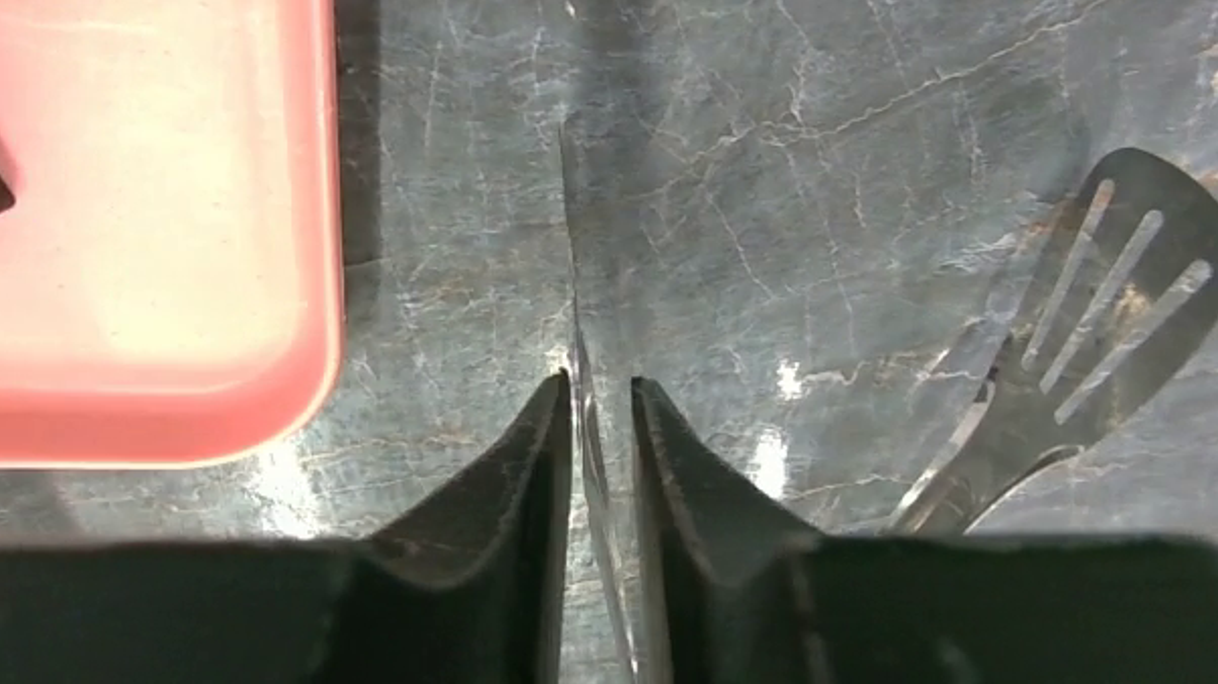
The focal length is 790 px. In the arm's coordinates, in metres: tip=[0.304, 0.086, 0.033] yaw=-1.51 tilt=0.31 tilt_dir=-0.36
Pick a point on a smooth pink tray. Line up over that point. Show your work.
Smooth pink tray: pixel (154, 292)
Where the gripper would land: (588, 328)
Offset right in the picture ≈ -0.080 m
Offset up in the picture ≈ 0.019 m
Picture right, in the arm's axes = (cos(yaw), sin(yaw)) = (cos(-1.51), sin(-1.51)) = (0.061, -0.998)
Picture up, in the arm's axes = (-sin(yaw), cos(yaw)) = (0.998, 0.061)
Move = offset right × picture right + offset up × picture up = -0.080 × (0.061, -0.998) + 0.019 × (0.998, 0.061) = (0.014, 0.081) m
New position = tip + move = (0.304, 0.086) + (0.014, 0.081) = (0.318, 0.167) m
Length of the move = √(0.014² + 0.081²) = 0.082 m
Lined up before moving (within 0.02 m)? 0.082 ≥ 0.02, so no
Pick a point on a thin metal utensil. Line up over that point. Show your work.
Thin metal utensil: pixel (1144, 258)
Where the gripper would land: (588, 328)
Offset right in the picture ≈ 0.127 m
Offset up in the picture ≈ 0.006 m
Picture right, in the arm's axes = (cos(yaw), sin(yaw)) = (cos(-1.51), sin(-1.51)) = (0.061, -0.998)
Picture up, in the arm's axes = (-sin(yaw), cos(yaw)) = (0.998, 0.061)
Move = offset right × picture right + offset up × picture up = 0.127 × (0.061, -0.998) + 0.006 × (0.998, 0.061) = (0.014, -0.126) m
New position = tip + move = (0.304, 0.086) + (0.014, -0.126) = (0.318, -0.040) m
Length of the move = √(0.014² + (-0.126)²) = 0.127 m
Lined up before moving (within 0.02 m)? 0.127 ≥ 0.02, so no
